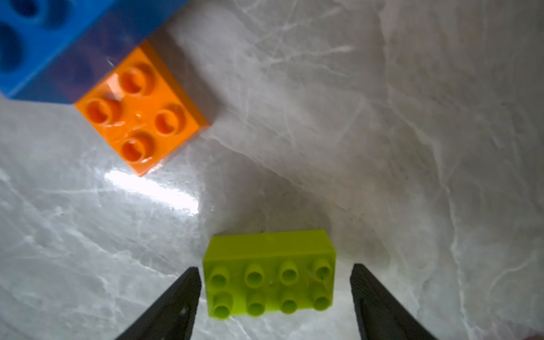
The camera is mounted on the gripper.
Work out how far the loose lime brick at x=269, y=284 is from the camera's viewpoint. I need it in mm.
Its depth is about 92 mm.
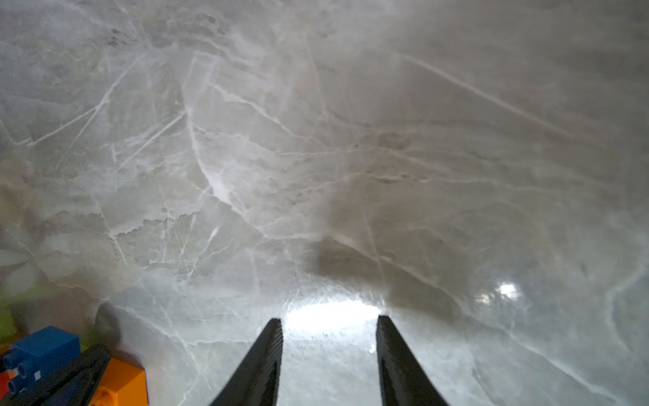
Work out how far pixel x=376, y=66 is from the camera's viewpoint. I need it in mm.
Its depth is about 94 mm.
